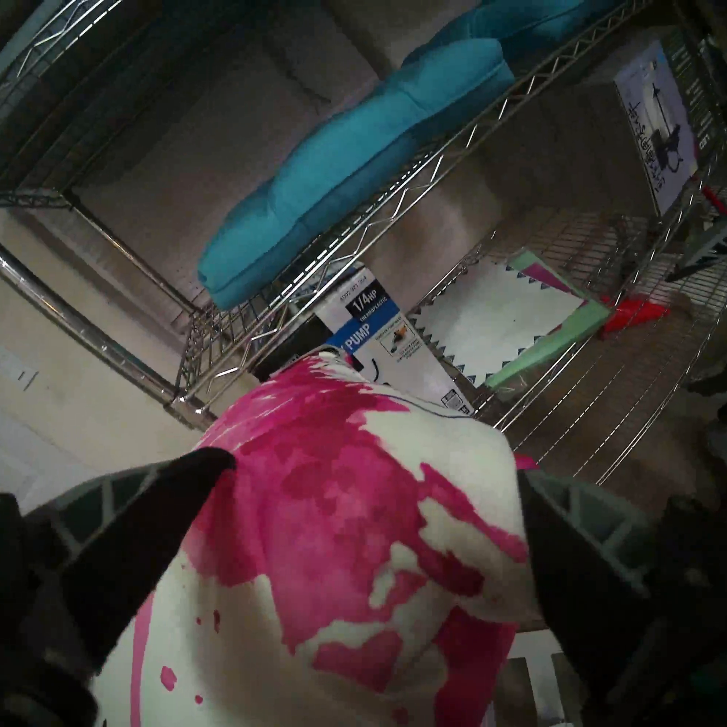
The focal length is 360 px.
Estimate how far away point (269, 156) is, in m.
0.777
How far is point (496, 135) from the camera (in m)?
0.784
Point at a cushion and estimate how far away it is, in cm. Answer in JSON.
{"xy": [361, 147], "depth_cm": 41.6}
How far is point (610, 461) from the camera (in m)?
0.806
